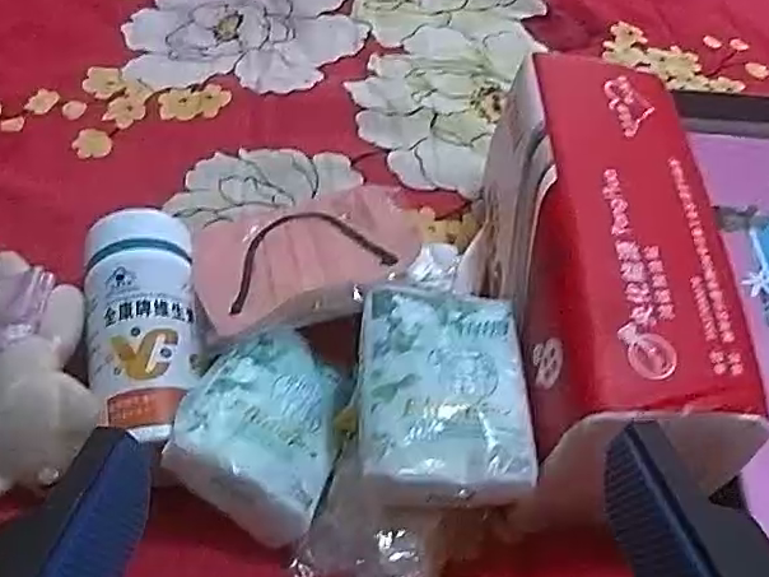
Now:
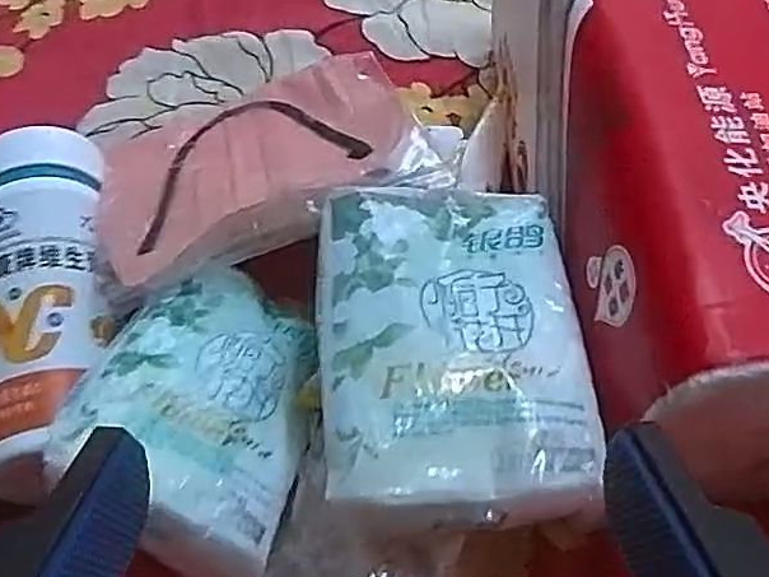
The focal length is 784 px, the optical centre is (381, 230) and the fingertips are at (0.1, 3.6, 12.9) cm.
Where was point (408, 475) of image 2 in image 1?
[415, 463]
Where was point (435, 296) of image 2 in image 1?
[437, 360]
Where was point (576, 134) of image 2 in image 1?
[535, 264]
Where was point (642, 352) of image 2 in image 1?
[560, 403]
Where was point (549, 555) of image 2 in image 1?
[494, 543]
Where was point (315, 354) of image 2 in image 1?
[351, 391]
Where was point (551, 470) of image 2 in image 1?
[501, 469]
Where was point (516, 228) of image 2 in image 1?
[491, 322]
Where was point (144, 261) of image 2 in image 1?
[234, 320]
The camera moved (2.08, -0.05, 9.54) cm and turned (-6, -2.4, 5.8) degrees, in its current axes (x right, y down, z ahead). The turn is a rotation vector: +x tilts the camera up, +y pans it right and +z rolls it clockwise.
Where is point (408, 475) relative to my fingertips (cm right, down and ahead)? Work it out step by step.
Match in image 1: (415, 463)
Lens distortion: small
Corrected for the turn = (415, 463) rotated by (6, 2.4, -5.8) degrees = (466, 371)
Shift in y = 371 - 475 = -104 px
Pixels from centre = 371 - 230 = 141 px
Depth = (focal length * move down - pixels from centre * move ahead) / shift = (784 * (-0.05) - 141 * 9.54) / (-104) = (-39.2 - 1345.14) / (-104) = -1384.34 / (-104) = 13.3 cm
Right of the camera = (x - centre x) * depth / focal length = (408 - 381) * 13.3 / 784 = 0.5 cm
Down from the camera = (y - centre y) * depth / focal length = (475 - 230) * 13.3 / 784 = 4.2 cm
From the fingertips = (right, down, depth) - fingertips = (0.5, 4.2, 13.3) - (0.1, 3.6, 12.9) = (0.4, 0.6, 0.4) cm
Between the fingers? yes
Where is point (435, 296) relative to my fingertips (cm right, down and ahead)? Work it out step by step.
Match in image 1: (437, 360)
Lens distortion: small
Corrected for the turn = (437, 360) rotated by (6, 2.4, -5.8) degrees = (478, 269)
Shift in x = 478 - 435 = 43 px
Pixels from centre = 478 - 381 = 97 px
Depth = (focal length * move right - pixels from centre * move ahead) / shift = (784 * 2.08 - 97 * 9.54) / 43 = (1630.72 - 925.38) / 43 = 705.34 / 43 = 16.4 cm
Right of the camera = (x - centre x) * depth / focal length = (435 - 381) * 16.4 / 784 = 1.1 cm
Down from the camera = (y - centre y) * depth / focal length = (296 - 230) * 16.4 / 784 = 1.4 cm
From the fingertips = (right, down, depth) - fingertips = (1.1, 1.4, 16.4) - (0.1, 3.6, 12.9) = (1.0, -2.2, 3.5) cm
Between the fingers? no
